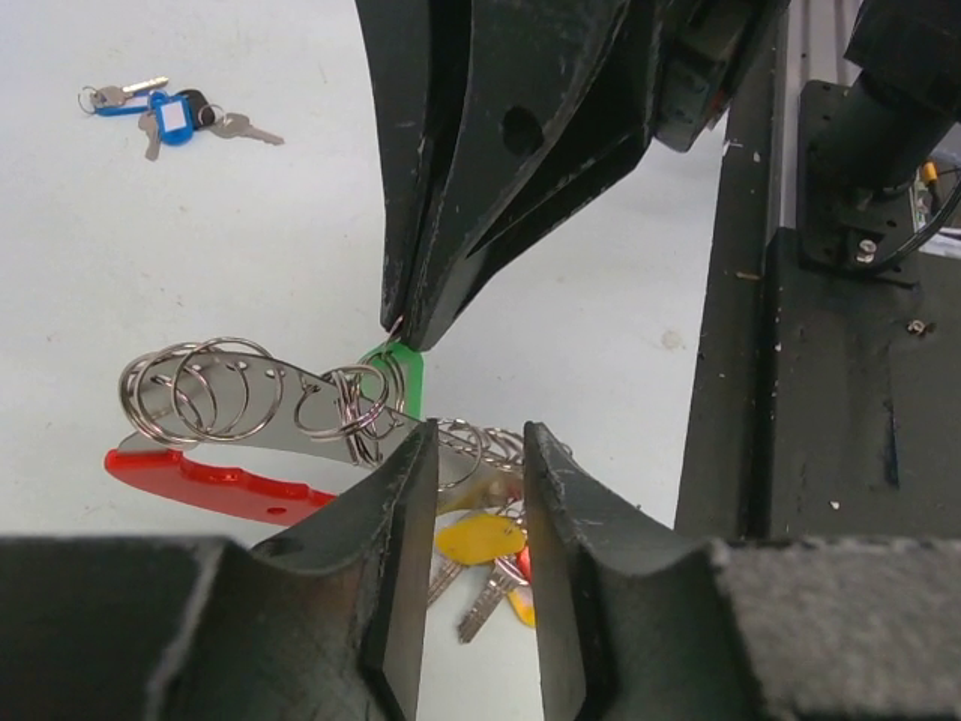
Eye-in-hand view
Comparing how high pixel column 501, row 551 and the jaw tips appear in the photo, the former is lower.
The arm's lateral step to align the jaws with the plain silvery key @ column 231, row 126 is 17.5 cm left.
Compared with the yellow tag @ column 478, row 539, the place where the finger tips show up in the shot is higher.
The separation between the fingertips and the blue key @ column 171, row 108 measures 39.0 cm.
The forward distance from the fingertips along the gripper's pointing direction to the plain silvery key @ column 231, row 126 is 30.8 cm.
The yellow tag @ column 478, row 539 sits 11.7 cm from the gripper's fingertips.
